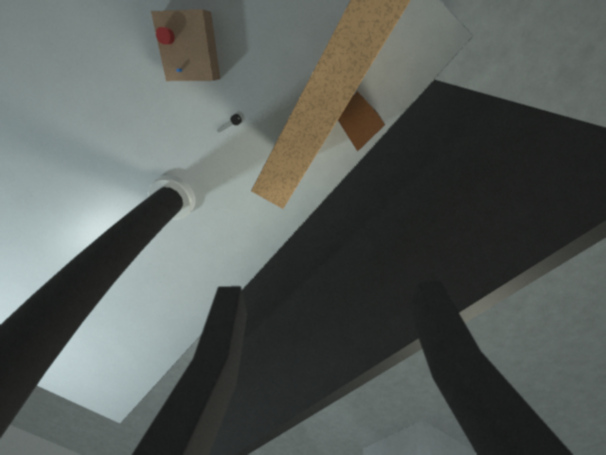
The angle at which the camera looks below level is 60 deg.
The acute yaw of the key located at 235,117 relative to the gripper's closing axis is 27 deg.
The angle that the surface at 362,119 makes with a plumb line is 27 deg.
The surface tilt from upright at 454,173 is 0 deg.
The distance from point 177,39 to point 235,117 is 5.3in.
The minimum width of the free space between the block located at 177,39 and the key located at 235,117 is 2.2in.
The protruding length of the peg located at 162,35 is 0.6in.
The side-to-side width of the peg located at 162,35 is 0.8in.
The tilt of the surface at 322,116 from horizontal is 0 deg.
